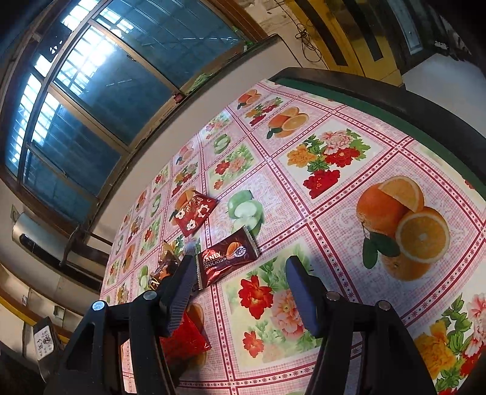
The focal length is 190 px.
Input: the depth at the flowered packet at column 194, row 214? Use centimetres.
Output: about 27.7 centimetres
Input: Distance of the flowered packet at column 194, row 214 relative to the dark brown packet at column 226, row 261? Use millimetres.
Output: about 113 millimetres
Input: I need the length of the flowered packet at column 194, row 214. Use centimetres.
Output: about 6.7 centimetres
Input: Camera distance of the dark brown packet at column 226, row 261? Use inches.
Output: about 7.4 inches
